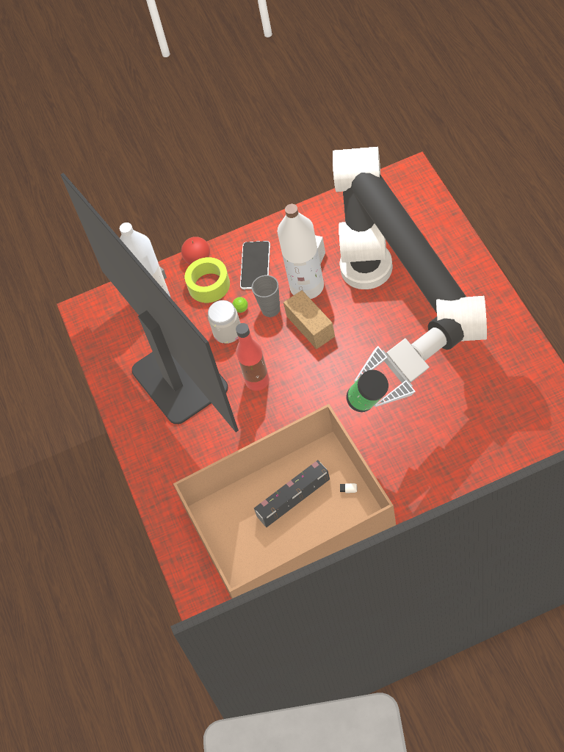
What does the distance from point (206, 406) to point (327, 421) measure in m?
0.321

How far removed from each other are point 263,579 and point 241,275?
0.892 meters

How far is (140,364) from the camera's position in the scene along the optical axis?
3.157 m

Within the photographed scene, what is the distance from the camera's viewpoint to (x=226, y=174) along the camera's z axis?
426.0 centimetres

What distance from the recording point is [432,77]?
4.363 metres

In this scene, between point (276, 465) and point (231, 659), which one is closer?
point (231, 659)

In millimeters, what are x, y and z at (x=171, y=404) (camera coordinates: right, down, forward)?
(-271, 69, 3083)

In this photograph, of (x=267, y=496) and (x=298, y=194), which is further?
(x=298, y=194)

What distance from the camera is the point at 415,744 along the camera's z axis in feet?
10.429

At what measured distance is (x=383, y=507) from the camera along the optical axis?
2.739 m

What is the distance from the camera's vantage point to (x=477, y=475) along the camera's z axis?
2.882 metres

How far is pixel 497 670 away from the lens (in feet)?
10.660

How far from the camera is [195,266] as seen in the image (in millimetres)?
3247

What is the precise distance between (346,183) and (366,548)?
0.951m

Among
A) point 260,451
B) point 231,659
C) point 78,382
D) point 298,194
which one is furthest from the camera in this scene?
point 298,194

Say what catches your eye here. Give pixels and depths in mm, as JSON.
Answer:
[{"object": "box", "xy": [291, 493], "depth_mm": 2866}]

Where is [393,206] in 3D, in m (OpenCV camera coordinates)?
(0.263, -0.401, 2.980)

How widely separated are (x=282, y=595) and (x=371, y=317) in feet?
2.834
